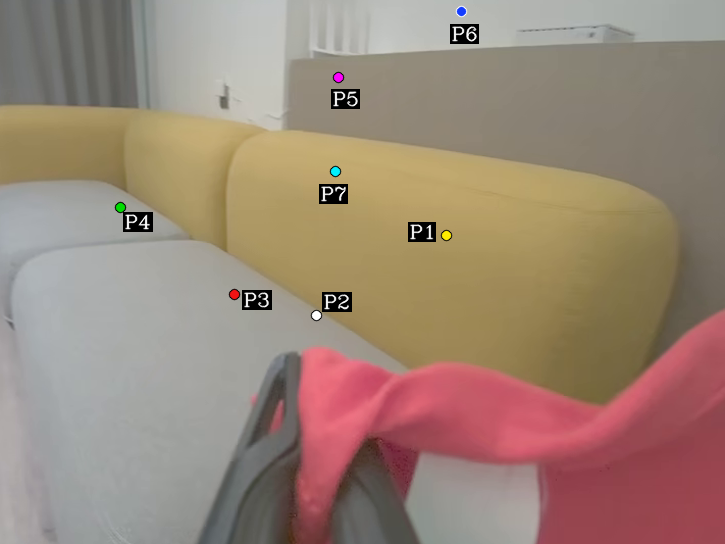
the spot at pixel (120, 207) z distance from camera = 183.2 centimeters
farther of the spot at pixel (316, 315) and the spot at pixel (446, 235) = The spot at pixel (316, 315)
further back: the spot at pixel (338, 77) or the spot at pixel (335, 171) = The spot at pixel (338, 77)
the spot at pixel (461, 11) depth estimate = 152.1 centimeters
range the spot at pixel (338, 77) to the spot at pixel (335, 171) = 56.1 centimeters
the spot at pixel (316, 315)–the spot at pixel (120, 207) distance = 119.2 centimeters
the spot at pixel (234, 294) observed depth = 105.7 centimeters
